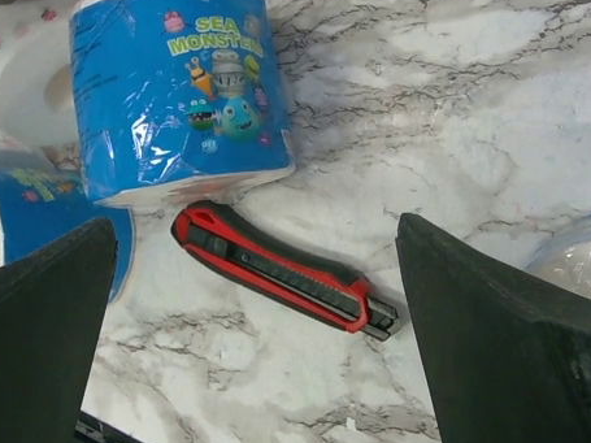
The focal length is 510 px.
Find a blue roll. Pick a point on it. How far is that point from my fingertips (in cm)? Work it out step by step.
Where the fingertips would meet: at (253, 227), depth ≈ 14.9 cm
Blue roll: at (177, 82), depth ≈ 23.3 cm
Ahead = object depth - fingertip depth = 23.3 - 14.9 = 8.4 cm
Right of the fingertips ≈ -3.9 cm
Down from the fingertips ≈ -5.5 cm
Total distance = sqrt(ahead^2 + right^2 + down^2) = sqrt(8.4^2 + (-3.9)^2 + (-5.5)^2) = 10.8 cm
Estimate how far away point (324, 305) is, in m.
0.283
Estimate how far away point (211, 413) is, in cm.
34.2
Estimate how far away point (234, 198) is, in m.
0.312
